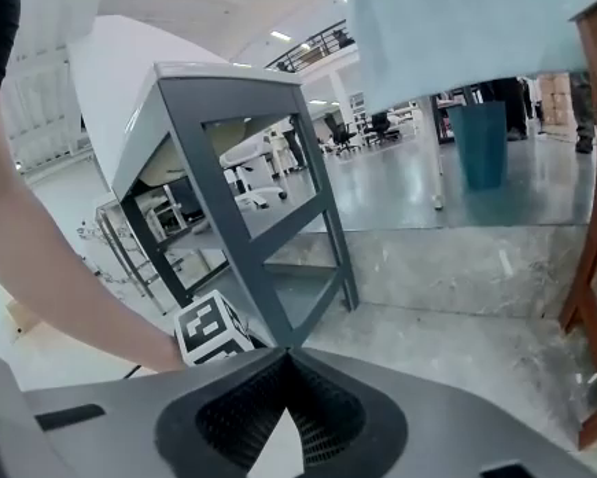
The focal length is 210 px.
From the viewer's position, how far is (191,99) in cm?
27.4

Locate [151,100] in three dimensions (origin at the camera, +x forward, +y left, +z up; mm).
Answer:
(255, 234, 226)

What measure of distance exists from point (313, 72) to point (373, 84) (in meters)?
6.267

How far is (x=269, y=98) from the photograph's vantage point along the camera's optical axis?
0.411 meters

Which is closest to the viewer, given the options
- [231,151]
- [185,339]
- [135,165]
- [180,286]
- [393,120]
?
[185,339]

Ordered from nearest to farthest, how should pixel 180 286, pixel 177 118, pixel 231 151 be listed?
pixel 177 118
pixel 180 286
pixel 231 151

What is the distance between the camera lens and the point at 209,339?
0.631ft

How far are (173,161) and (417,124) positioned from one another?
5758mm

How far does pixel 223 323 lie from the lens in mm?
204

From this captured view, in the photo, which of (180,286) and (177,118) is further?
(180,286)

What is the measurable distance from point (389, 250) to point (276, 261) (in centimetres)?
50.3

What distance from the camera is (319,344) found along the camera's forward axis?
658 mm

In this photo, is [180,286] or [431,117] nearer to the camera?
[431,117]

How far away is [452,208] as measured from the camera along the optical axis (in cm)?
55.2

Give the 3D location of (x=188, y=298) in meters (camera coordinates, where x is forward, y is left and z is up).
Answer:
(0.879, 0.518, -0.280)

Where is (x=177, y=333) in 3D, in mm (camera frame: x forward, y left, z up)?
(202, 138, -107)

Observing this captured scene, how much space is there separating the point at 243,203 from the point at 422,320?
1.268 meters

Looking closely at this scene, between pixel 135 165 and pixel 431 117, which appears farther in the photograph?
pixel 431 117

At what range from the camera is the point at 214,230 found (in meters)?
0.326

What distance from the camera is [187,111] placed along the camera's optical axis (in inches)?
10.66

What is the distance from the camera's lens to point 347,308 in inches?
30.35

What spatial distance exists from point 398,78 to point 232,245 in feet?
1.887

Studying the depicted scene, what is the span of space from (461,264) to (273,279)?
25.09 inches
